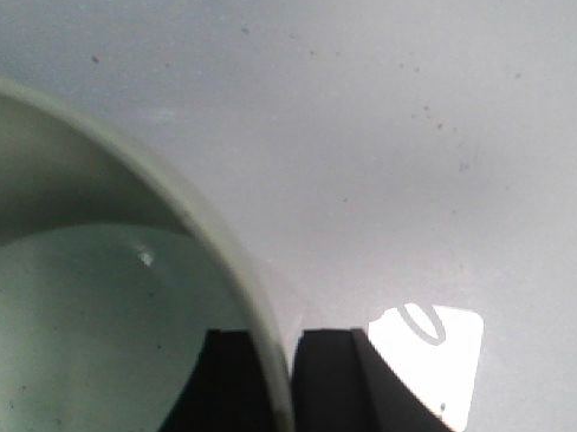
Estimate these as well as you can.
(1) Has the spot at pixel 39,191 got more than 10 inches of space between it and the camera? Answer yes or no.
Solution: no
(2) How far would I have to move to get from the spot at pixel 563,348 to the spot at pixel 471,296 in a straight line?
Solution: about 1.3 inches
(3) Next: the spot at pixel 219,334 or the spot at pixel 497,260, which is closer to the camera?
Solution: the spot at pixel 219,334
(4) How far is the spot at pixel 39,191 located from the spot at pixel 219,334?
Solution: about 3.1 inches
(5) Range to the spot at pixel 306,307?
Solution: about 7.2 inches
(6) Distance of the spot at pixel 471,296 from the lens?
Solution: about 7.1 inches
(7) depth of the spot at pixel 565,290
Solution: about 7.1 inches
